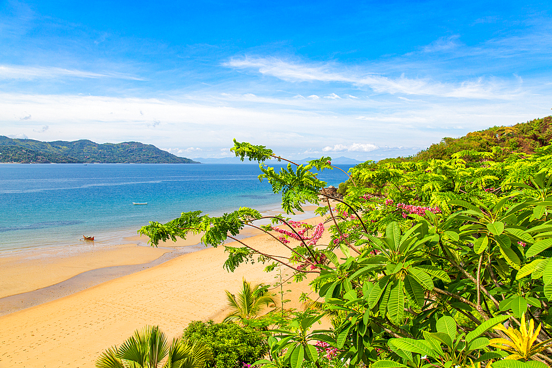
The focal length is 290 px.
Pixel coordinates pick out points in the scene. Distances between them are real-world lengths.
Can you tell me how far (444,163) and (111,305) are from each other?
40.4 feet

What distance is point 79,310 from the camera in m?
11.0

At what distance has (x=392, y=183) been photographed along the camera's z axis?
513 centimetres

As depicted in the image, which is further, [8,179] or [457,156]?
[8,179]

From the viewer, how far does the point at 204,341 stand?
5.68m

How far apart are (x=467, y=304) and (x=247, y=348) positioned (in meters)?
4.72

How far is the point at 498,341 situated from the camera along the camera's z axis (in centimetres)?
142

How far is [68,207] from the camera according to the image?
36406 mm

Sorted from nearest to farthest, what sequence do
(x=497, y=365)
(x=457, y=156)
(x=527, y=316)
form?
(x=497, y=365)
(x=527, y=316)
(x=457, y=156)

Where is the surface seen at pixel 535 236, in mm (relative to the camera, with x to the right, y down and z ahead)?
(1406, 287, 1572)

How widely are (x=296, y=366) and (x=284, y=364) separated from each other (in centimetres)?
34

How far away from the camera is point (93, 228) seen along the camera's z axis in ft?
84.6

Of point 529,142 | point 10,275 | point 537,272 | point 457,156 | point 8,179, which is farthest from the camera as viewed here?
point 8,179

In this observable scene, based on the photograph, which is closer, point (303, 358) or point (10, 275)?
point (303, 358)

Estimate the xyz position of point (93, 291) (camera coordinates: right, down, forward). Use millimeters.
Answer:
(-8312, 4879, 13234)

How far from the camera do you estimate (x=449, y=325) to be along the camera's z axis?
5.07ft

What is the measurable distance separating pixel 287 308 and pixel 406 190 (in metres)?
5.96

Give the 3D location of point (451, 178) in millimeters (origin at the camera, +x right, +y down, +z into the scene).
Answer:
(3031, -95, 5023)

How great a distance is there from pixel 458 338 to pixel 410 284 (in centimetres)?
33

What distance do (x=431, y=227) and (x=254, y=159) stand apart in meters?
2.26

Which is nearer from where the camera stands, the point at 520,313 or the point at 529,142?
the point at 520,313

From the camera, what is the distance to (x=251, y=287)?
9.66m

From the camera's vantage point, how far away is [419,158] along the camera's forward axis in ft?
71.5
